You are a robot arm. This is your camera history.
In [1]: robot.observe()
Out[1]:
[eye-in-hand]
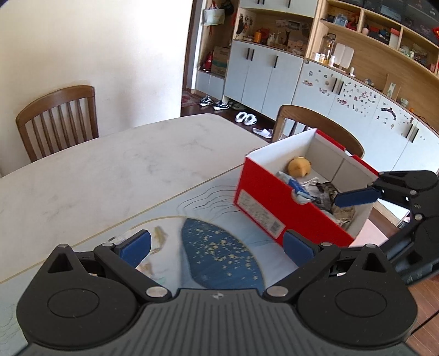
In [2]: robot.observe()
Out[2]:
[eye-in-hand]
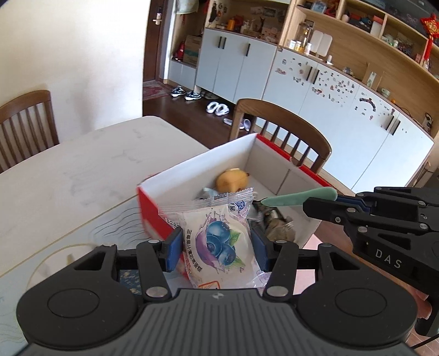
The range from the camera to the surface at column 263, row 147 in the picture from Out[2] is 17 inches.
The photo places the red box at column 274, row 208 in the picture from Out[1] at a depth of 12 inches.
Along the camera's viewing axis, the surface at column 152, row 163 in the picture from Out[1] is 17 inches out.
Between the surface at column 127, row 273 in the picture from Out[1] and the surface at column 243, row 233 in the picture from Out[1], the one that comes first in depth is the surface at column 127, row 273 in the picture from Out[1].
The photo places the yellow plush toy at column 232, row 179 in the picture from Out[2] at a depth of 16 inches.
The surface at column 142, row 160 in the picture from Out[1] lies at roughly 17 inches from the camera.
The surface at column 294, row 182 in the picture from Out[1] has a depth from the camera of 16 inches.
